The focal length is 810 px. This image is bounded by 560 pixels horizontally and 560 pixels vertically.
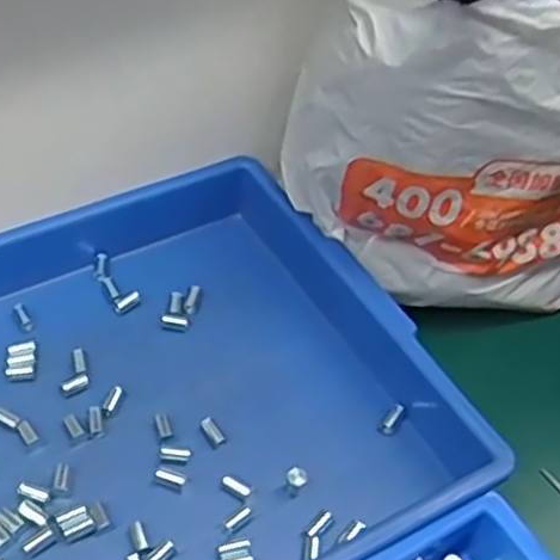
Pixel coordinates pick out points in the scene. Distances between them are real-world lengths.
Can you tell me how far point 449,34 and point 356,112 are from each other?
0.065 metres

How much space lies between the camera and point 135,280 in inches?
21.40

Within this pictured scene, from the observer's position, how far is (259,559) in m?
0.422

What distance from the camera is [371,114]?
17.78 inches

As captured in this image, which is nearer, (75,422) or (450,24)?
(450,24)

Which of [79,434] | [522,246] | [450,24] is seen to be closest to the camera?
[450,24]

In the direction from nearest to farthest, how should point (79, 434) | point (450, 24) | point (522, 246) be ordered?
point (450, 24), point (79, 434), point (522, 246)

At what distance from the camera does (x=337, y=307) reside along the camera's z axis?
528 mm

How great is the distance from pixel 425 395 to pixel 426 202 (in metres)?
0.112

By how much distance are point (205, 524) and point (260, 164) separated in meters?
0.260

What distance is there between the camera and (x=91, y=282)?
1.774 ft

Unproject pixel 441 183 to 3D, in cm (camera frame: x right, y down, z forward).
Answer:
(8.9, -5.3, 47.3)

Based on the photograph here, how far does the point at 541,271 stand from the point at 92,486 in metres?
0.314

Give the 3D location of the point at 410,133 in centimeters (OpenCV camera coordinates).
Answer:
(6.8, -7.7, 45.1)

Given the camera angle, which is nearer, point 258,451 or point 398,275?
point 258,451

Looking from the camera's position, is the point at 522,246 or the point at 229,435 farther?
the point at 522,246

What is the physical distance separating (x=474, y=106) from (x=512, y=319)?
19.2 cm

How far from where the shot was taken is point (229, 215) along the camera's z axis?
1.932ft

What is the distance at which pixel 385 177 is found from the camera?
1.552ft

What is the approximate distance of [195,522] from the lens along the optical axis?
43.1 centimetres

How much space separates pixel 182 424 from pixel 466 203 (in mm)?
207

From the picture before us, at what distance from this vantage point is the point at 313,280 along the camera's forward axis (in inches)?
21.55

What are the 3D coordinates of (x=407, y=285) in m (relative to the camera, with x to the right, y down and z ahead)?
(0.080, 0.005, 0.533)
